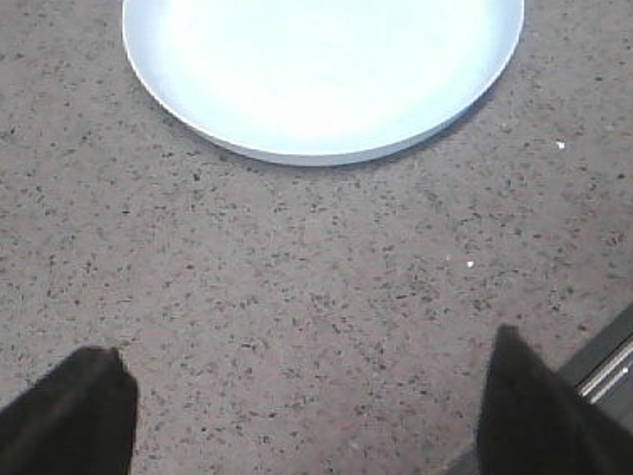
**How far away from the viewer does the point at (36, 360) sit, in centimeters? No need to be exact. Digits only.**
31

**Can you tell if the point at (561, 333) is closer to the camera than the point at (118, 138)?**
yes

**Distance from camera to the point at (19, 277): does it exceed 14 cm?**
yes

**Tell me the distance from the viewpoint to the point at (257, 104). Use centimeters. No need to be exact. Digits only.**
36

**What distance separates the point at (185, 341) from the camera, in centimeters? No need to be exact. Digits only.**
31

**Find the depth of the point at (457, 302). Use centimeters. No need to be exact. Digits only.**
31

**Based on this photo, what's the distance between the point at (36, 360) and the point at (118, 138), in centimeters? No need to be exact. Digits only.**
11

**How far is it from the point at (19, 277) over to the point at (561, 333), in centimeters? No need to be exact. Digits only.**
21

